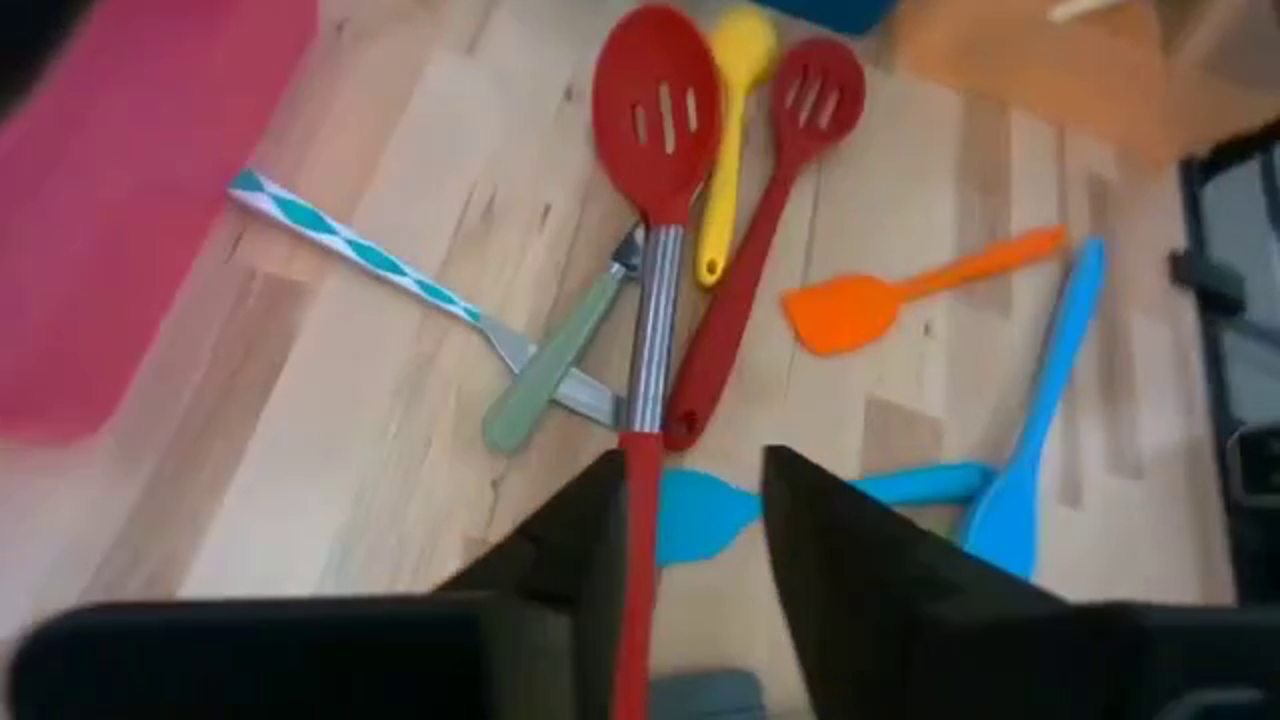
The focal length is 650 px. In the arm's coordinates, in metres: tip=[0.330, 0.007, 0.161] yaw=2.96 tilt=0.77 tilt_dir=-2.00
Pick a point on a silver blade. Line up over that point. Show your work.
Silver blade: at (585, 393)
Where the gripper would land: (574, 570)
Offset right in the image: about 0.000 m
Offset up in the image: about 0.075 m
Image right, in the arm's axes = (cos(yaw), sin(yaw)) = (cos(2.96), sin(2.96)) = (-0.984, 0.181)
Image up, in the arm's axes = (-sin(yaw), cos(yaw)) = (-0.181, -0.984)
Move = offset right * image right + offset up * image up = 0.000 * (-0.984, 0.181) + 0.075 * (-0.181, -0.984) = (-0.014, -0.074) m
New position = tip + move = (0.330, 0.007) + (-0.014, -0.074) = (0.316, -0.067) m
Length of the move = sqrt((-0.014)^2 + (-0.074)^2) = 0.075 m
Lined up already (within 0.02 m)? 0.075 >= 0.02, so no
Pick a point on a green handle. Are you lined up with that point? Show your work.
Green handle: at (513, 417)
Where the gripper would land: (574, 570)
Offset right in the image: about -0.030 m
Offset up in the image: about 0.060 m
Image right, in the arm's axes = (cos(yaw), sin(yaw)) = (cos(2.96), sin(2.96)) = (-0.984, 0.181)
Image up, in the arm's axes = (-sin(yaw), cos(yaw)) = (-0.181, -0.984)
Move = offset right * image right + offset up * image up = -0.030 * (-0.984, 0.181) + 0.060 * (-0.181, -0.984) = (0.019, -0.064) m
New position = tip + move = (0.330, 0.007) + (0.019, -0.064) = (0.349, -0.057) m
Length of the move = sqrt(0.019^2 + (-0.064)^2) = 0.067 m
Lined up (within 0.02 m)? 0.067 >= 0.02, so no
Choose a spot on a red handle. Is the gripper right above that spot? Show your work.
Red handle: at (717, 339)
Where the gripper would land: (574, 570)
Offset right in the image: about 0.060 m
Offset up in the image: about 0.104 m
Image right, in the arm's axes = (cos(yaw), sin(yaw)) = (cos(2.96), sin(2.96)) = (-0.984, 0.181)
Image up, in the arm's axes = (-sin(yaw), cos(yaw)) = (-0.181, -0.984)
Move = offset right * image right + offset up * image up = 0.060 * (-0.984, 0.181) + 0.104 * (-0.181, -0.984) = (-0.078, -0.091) m
New position = tip + move = (0.330, 0.007) + (-0.078, -0.091) = (0.252, -0.084) m
Length of the move = sqrt((-0.078)^2 + (-0.091)^2) = 0.120 m
Lined up (within 0.02 m)? 0.120 >= 0.02, so no
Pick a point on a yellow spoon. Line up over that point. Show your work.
Yellow spoon: at (745, 37)
Where the gripper would land: (574, 570)
Offset right in the image: about 0.087 m
Offset up in the image: about 0.304 m
Image right, in the arm's axes = (cos(yaw), sin(yaw)) = (cos(2.96), sin(2.96)) = (-0.984, 0.181)
Image up, in the arm's axes = (-sin(yaw), cos(yaw)) = (-0.181, -0.984)
Move = offset right * image right + offset up * image up = 0.087 * (-0.984, 0.181) + 0.304 * (-0.181, -0.984) = (-0.141, -0.283) m
New position = tip + move = (0.330, 0.007) + (-0.141, -0.283) = (0.189, -0.276) m
Length of the move = sqrt((-0.141)^2 + (-0.283)^2) = 0.316 m
Lined up already (within 0.02 m)? 0.316 >= 0.02, so no
